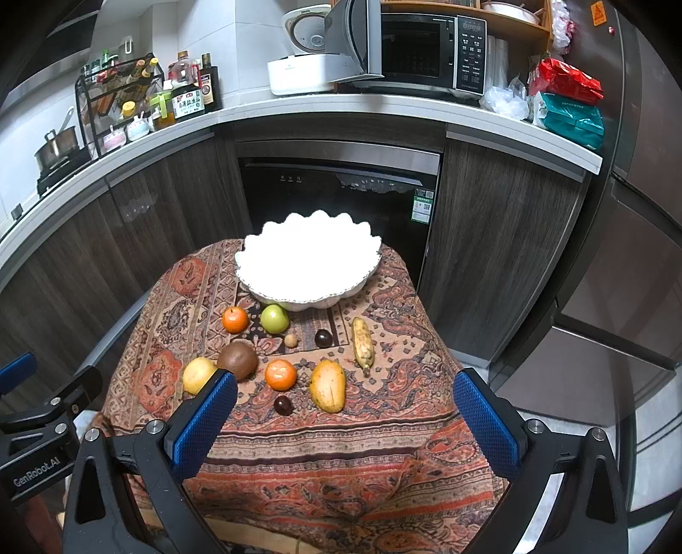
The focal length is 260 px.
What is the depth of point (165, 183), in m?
0.538
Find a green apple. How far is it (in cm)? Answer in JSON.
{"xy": [273, 318], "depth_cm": 41.4}
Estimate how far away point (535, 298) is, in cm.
57.0
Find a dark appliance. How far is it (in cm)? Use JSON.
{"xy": [382, 185], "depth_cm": 58.0}
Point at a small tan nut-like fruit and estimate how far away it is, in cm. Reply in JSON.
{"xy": [290, 341], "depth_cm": 40.8}
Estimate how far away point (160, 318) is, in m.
0.456
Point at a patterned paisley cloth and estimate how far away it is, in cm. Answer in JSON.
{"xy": [389, 474], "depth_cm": 26.8}
